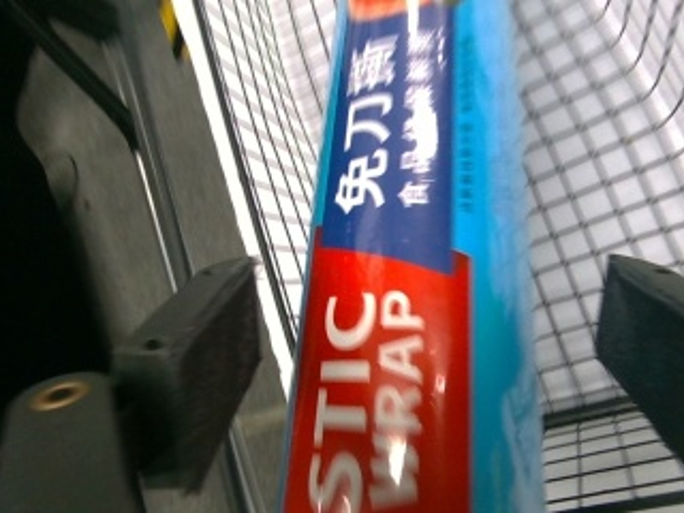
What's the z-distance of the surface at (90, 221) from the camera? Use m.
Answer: 1.33 m
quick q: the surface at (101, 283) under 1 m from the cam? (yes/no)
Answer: no
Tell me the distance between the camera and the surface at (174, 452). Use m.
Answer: 0.07 m
